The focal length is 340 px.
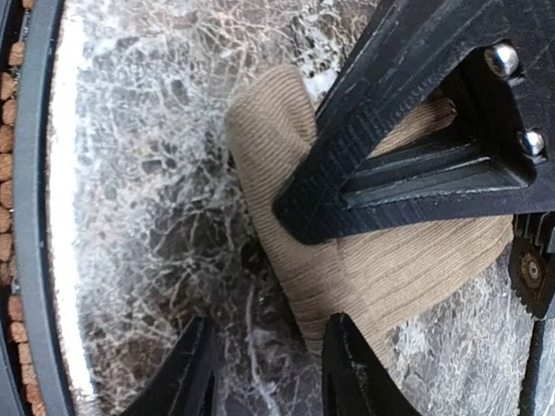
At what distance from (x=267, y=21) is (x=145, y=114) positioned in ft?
0.16

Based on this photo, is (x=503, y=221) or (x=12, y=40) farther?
(x=503, y=221)

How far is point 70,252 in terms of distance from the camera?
0.276 feet

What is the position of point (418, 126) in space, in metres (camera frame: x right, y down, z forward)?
(0.044, -0.025, 0.098)

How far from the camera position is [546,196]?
66 mm

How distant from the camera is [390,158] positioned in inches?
3.69

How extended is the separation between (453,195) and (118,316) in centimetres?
9.6

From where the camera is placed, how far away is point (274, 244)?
0.10m

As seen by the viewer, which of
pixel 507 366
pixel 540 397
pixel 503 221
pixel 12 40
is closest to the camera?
pixel 12 40

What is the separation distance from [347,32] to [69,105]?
0.310ft

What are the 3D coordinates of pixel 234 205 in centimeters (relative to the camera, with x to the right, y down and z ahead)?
(-1.2, -0.1, 10.0)

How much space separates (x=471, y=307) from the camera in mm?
142

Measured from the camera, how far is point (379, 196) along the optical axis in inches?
3.25

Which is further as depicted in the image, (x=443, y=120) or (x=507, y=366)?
(x=507, y=366)

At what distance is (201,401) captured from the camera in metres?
0.07

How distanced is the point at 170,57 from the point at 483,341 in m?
0.19

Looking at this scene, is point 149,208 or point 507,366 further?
point 507,366

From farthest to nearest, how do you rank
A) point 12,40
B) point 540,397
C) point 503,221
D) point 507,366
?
point 540,397 > point 507,366 > point 503,221 > point 12,40

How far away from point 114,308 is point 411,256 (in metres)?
0.10

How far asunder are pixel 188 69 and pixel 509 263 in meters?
0.15

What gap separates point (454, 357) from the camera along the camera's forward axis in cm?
14.0

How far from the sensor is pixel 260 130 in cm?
7.7

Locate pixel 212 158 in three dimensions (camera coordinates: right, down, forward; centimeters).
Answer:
(-1.9, -1.4, 9.7)
